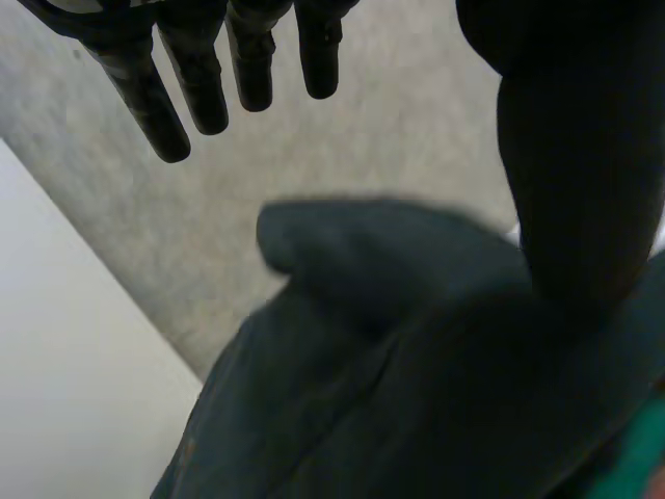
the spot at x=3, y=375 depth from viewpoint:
0.285m.
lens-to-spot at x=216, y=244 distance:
0.509m.
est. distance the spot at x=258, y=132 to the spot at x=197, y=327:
0.257m.
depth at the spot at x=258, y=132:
0.495m.
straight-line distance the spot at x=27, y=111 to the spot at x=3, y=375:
0.318m.
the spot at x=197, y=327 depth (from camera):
0.521m.
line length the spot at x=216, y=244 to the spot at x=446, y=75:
0.363m.
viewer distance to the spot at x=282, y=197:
0.512m.
